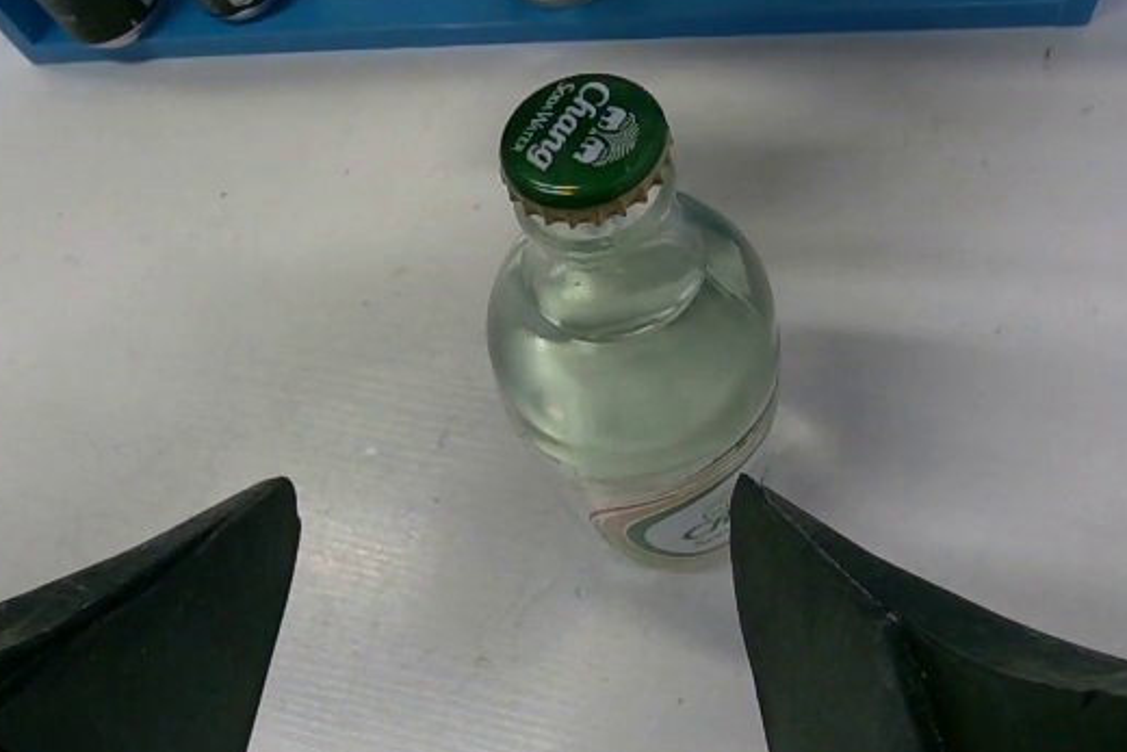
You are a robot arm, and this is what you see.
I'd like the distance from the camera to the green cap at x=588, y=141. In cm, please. About 13.5 cm
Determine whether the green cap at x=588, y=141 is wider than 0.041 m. No
